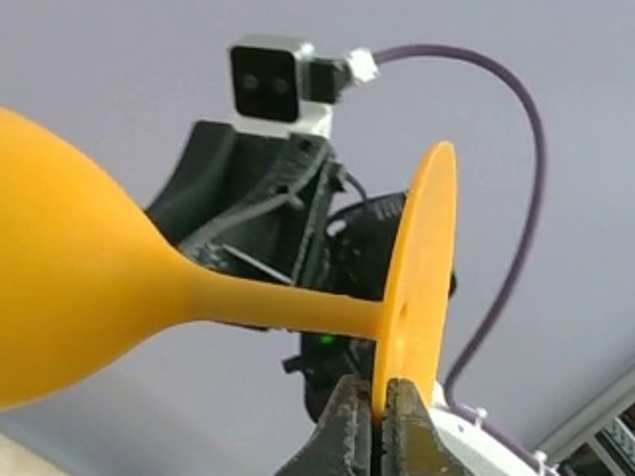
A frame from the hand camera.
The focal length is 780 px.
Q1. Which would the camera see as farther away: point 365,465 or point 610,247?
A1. point 610,247

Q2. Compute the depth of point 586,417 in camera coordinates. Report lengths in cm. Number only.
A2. 90.1

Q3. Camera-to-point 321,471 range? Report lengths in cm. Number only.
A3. 9.6

